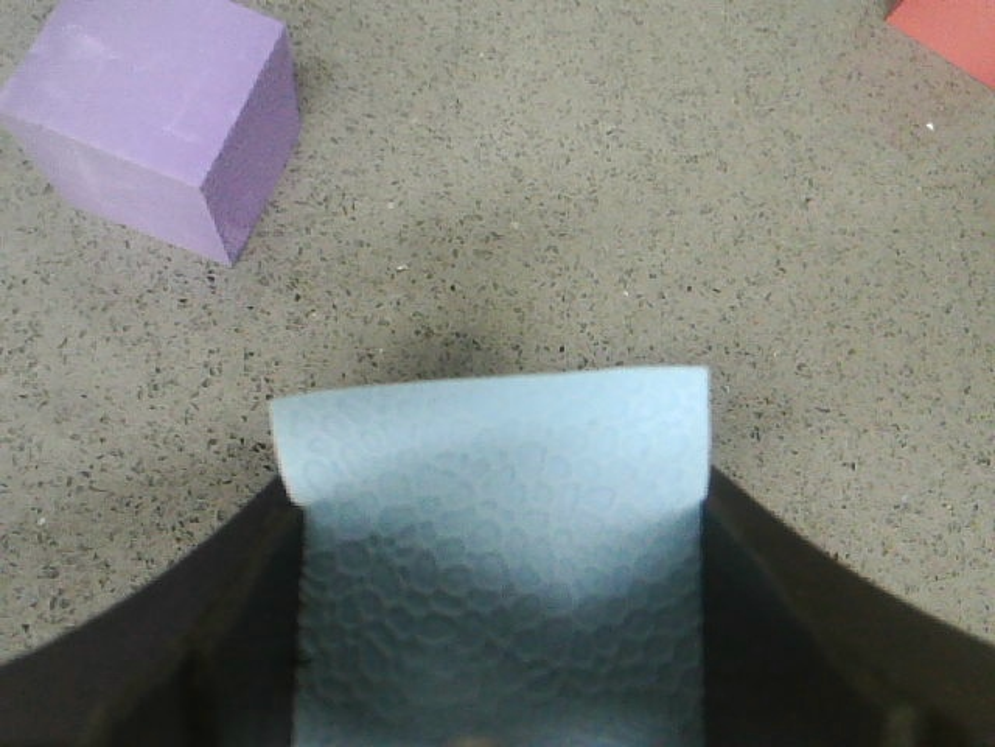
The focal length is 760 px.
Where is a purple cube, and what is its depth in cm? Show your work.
Position in the image: (153, 109)
Endpoints: (27, 55), (288, 156)
Apparent size = sqrt((288 - 27)**2 + (156 - 55)**2) = 280 px
Physical size ~ 8.5 cm
Depth = focal length * physical size / apparent size = 760 * 8.5 / 280 = 23.1 cm
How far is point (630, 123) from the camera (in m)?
0.315
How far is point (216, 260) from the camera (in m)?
0.265
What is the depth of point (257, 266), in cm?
26.9
